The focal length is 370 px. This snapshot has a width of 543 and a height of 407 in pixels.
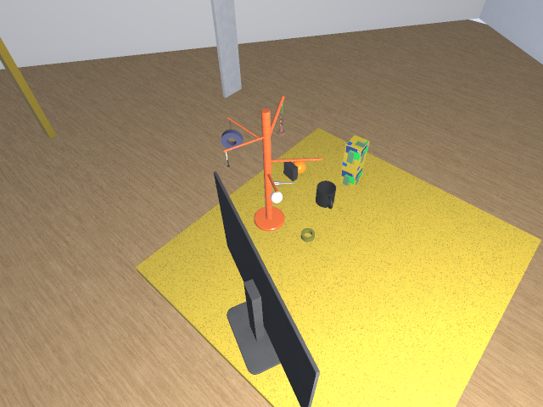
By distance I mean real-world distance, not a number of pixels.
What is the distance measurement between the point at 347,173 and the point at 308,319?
2.035ft

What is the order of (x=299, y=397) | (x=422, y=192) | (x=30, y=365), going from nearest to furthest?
(x=299, y=397) < (x=422, y=192) < (x=30, y=365)

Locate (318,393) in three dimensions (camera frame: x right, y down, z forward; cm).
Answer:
(13.0, 52.4, 101.3)

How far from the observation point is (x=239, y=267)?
3.639 ft

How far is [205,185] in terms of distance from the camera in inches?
110.89

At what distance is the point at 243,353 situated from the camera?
3.535ft

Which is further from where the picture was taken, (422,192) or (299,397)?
(422,192)

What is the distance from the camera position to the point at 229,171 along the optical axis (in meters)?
2.912

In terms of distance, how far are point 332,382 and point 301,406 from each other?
0.172 metres

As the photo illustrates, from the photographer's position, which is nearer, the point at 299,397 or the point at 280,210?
the point at 299,397

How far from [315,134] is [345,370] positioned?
1.081 metres

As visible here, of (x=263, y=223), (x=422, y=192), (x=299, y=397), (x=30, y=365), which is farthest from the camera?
(x=30, y=365)

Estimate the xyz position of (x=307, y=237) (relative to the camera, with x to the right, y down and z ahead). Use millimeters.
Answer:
(132, 125, 1337)

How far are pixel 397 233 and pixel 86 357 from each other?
1745 millimetres

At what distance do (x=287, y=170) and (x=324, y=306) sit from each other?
1.991 feet

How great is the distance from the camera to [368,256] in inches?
51.28

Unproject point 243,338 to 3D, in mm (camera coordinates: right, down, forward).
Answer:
(-86, 408, 1106)

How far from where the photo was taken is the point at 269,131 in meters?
1.090

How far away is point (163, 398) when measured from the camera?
72.34 inches

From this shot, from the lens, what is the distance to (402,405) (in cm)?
98.8

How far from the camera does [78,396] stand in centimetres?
184.9

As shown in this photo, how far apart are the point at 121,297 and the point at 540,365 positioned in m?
2.341
